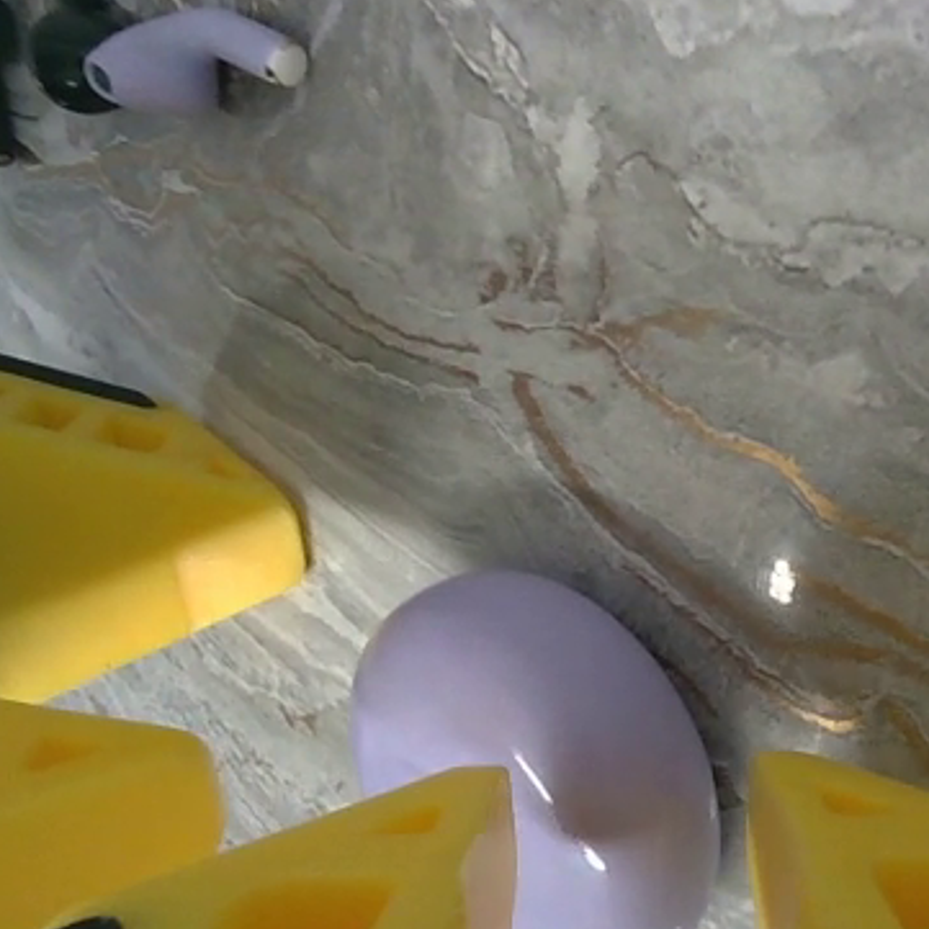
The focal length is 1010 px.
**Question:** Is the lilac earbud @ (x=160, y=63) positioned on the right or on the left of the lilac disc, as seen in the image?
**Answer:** Left

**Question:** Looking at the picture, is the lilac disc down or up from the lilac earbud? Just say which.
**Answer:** Down

